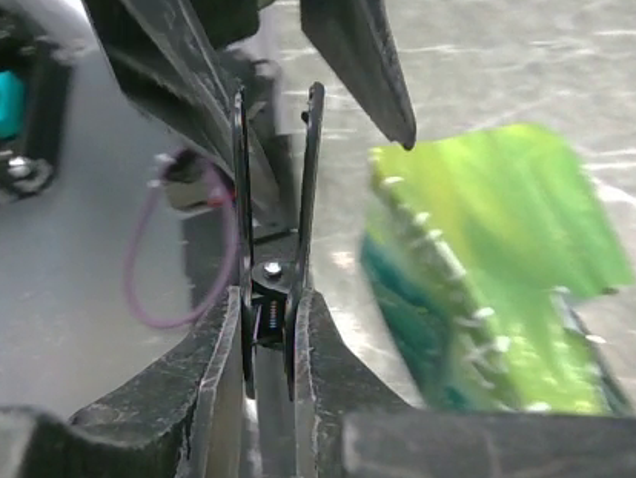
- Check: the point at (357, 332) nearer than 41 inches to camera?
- Yes.
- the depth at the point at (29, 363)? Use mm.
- Roughly 604 millimeters.
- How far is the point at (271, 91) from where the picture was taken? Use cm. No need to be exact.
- Around 66 centimeters.
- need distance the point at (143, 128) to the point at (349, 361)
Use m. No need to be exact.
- Roughly 0.65 meters in a straight line.
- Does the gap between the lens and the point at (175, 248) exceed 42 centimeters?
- Yes.
